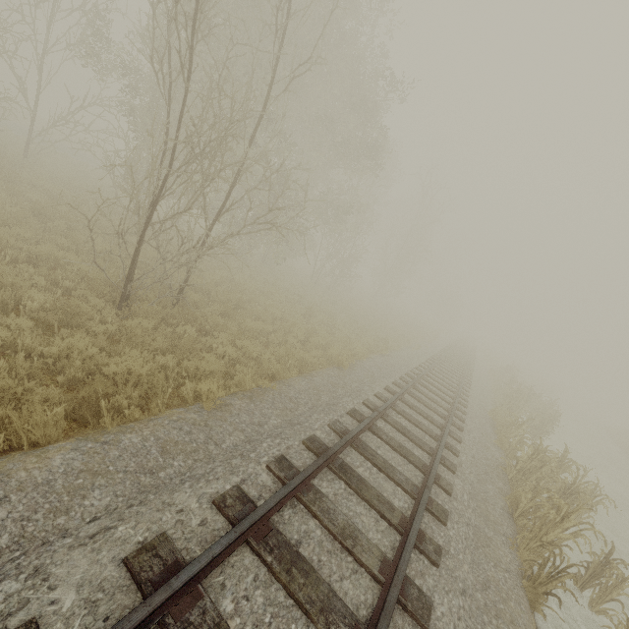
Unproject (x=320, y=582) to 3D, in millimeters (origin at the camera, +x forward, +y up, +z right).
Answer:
(3254, -2771, 66)

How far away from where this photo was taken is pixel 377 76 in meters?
16.4

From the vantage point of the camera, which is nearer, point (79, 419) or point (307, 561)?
point (307, 561)

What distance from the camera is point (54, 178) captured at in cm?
1513

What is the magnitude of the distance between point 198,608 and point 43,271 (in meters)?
7.49

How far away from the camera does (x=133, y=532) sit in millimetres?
2902

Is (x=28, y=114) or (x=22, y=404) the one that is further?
(x=28, y=114)

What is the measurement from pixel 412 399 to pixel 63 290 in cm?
986

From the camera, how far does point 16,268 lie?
6.60m

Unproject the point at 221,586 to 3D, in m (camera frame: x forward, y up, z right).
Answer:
(2.85, -2.46, -0.84)

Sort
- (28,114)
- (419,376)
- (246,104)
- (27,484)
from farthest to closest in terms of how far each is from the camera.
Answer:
(28,114) → (419,376) → (246,104) → (27,484)

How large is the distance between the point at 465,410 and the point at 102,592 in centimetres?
1204

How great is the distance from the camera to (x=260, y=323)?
984cm

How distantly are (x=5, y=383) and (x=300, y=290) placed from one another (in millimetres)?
15788

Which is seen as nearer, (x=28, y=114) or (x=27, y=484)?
(x=27, y=484)

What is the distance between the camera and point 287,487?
3.94 metres

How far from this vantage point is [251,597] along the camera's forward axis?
2.89 meters

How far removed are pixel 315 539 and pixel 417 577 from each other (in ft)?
4.72

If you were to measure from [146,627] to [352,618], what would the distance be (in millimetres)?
1902

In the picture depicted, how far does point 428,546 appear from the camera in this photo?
4441 millimetres

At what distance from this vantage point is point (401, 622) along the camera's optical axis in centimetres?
334

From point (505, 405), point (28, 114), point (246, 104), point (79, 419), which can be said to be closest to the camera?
point (79, 419)
